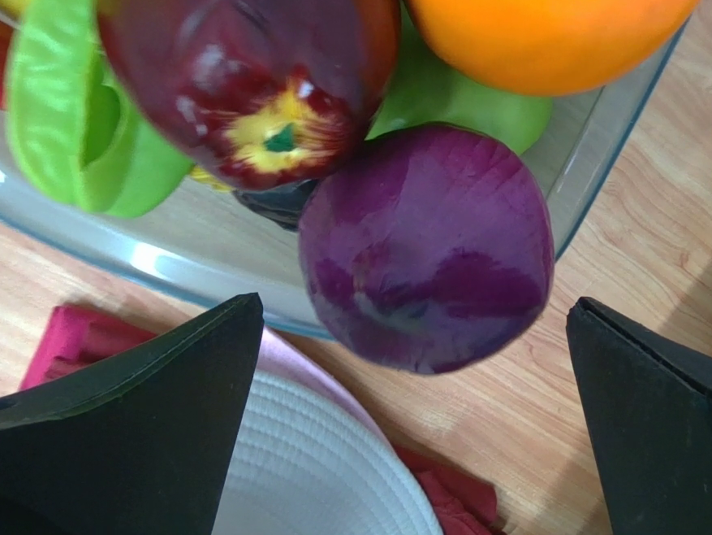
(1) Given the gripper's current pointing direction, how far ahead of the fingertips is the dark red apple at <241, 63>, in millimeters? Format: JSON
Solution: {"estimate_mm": 14}
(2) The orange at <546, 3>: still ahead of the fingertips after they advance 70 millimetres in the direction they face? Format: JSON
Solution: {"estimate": false}
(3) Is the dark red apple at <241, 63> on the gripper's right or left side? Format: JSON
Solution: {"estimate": "left"}
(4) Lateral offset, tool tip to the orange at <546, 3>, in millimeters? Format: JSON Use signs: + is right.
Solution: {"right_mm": 32}
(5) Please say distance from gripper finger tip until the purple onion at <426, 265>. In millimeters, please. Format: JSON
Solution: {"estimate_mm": 19}
